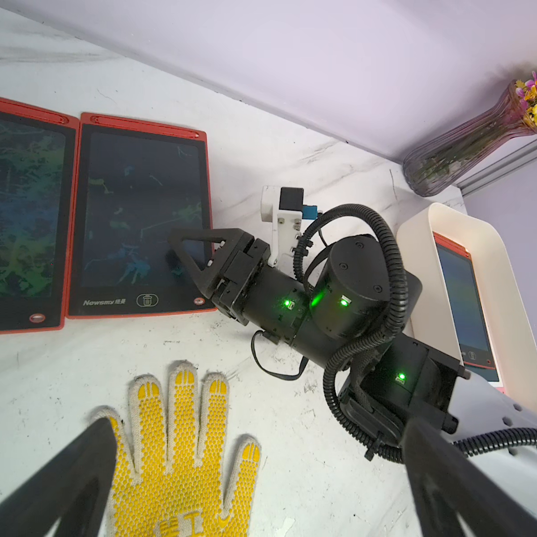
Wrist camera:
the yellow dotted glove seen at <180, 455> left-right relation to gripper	Left
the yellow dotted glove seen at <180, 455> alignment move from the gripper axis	8.1 centimetres left, then 19.2 centimetres down
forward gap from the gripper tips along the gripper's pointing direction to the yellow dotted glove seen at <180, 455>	11.6 centimetres
